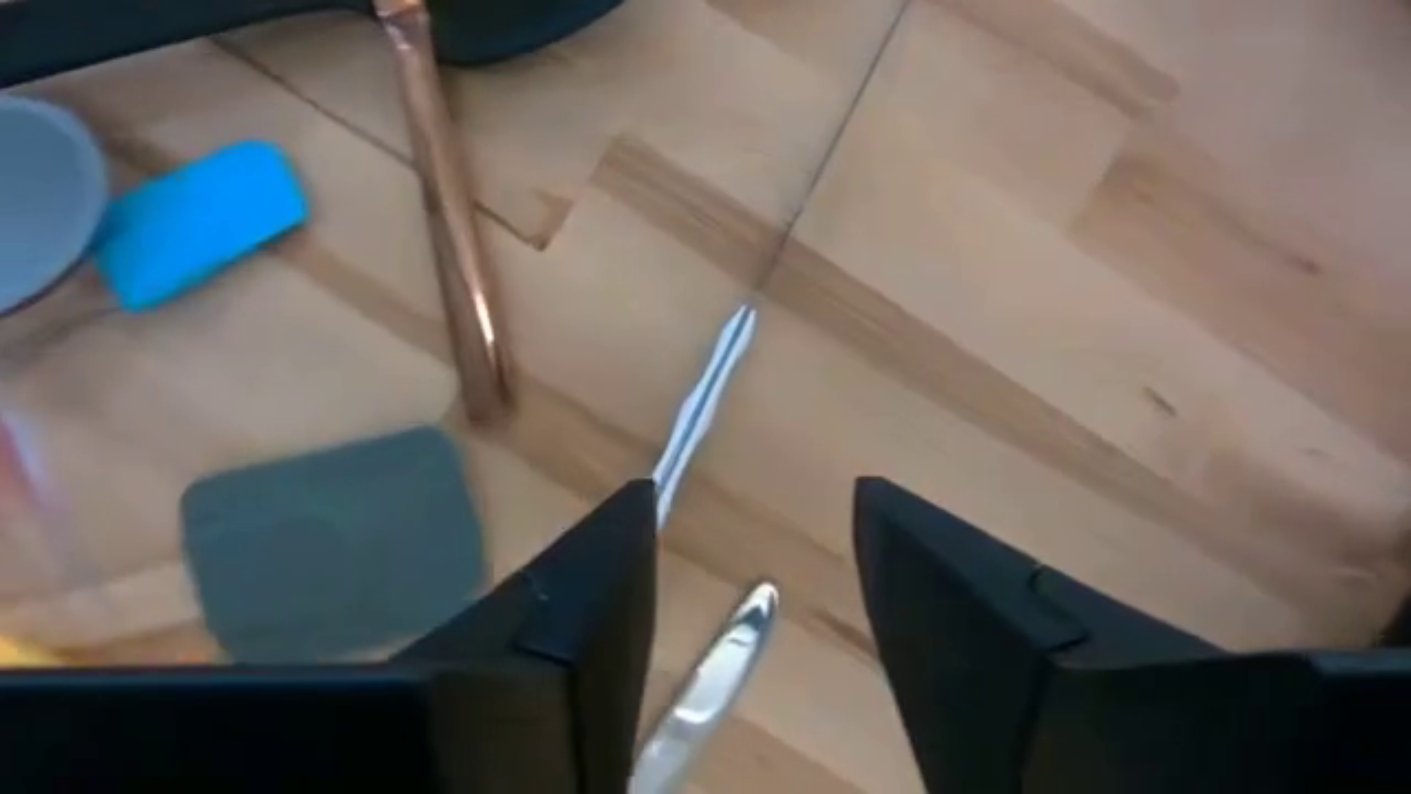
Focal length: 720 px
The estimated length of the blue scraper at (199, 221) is 6.3 cm.
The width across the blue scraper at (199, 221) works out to 3.2 cm.
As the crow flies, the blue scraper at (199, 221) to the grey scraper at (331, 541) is 10.0 cm.
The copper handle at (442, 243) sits 21.0 cm from the camera.
